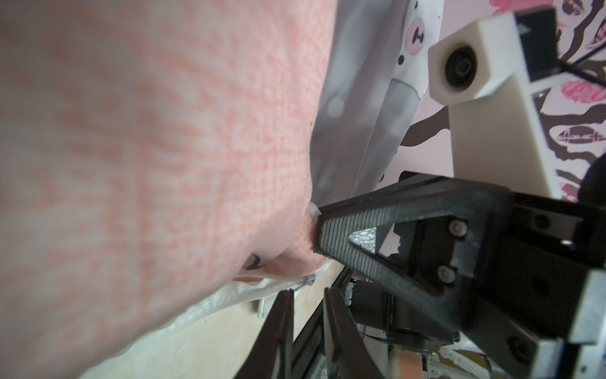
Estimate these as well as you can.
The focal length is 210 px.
Query: Give the depth of the spot at pixel 485,272 relative to the camera. Roughly is fine.
Result: 100 mm
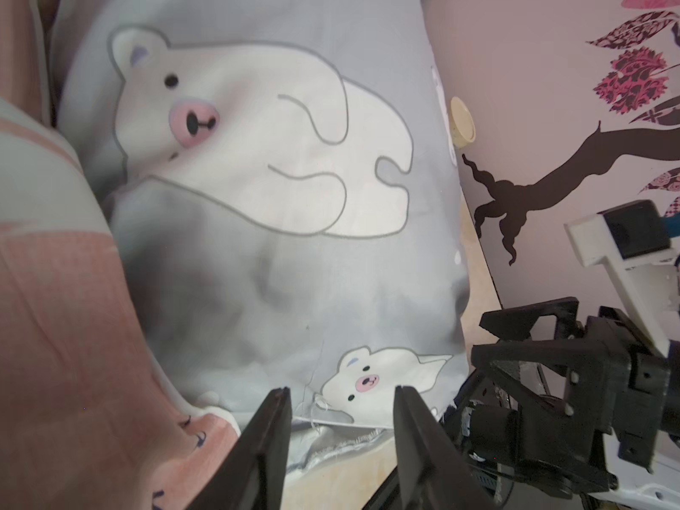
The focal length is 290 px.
Query: Give the depth of the spot at pixel 116,99 relative to the camera. Roughly is fine.
Result: 122 mm
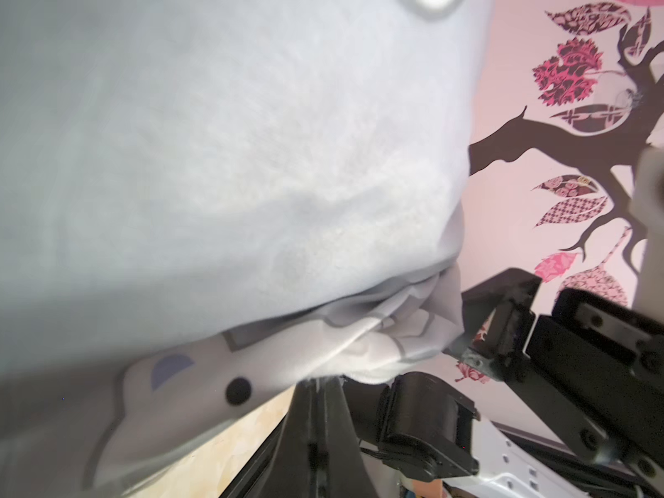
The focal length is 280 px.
Query: Give the depth of the spot at pixel 174,479 relative to the camera. Roughly is fine.
Result: 173 mm
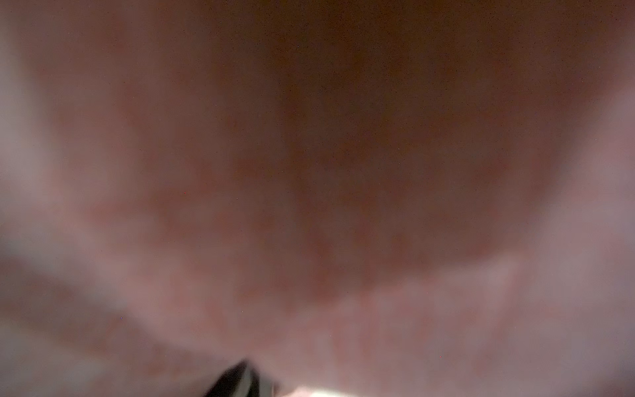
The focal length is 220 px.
Query: Give the depth of the spot at pixel 257,376 relative to the camera. Roughly is fine.
Result: 74 mm
